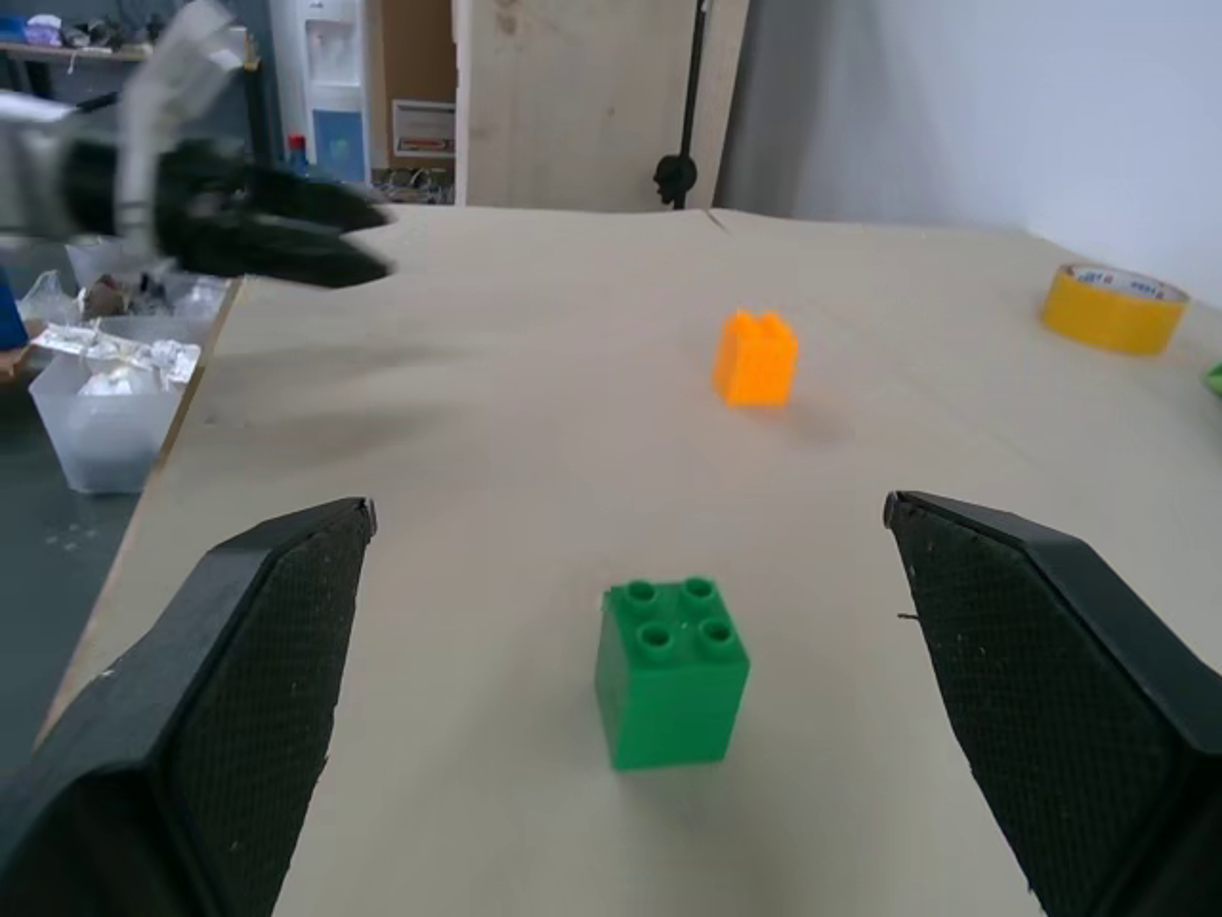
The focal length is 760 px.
I need the width of the orange cube at column 757, row 358. Answer: 0.039 m.
closer one? the green cube at column 673, row 667 / the orange cube at column 757, row 358 Answer: The green cube.
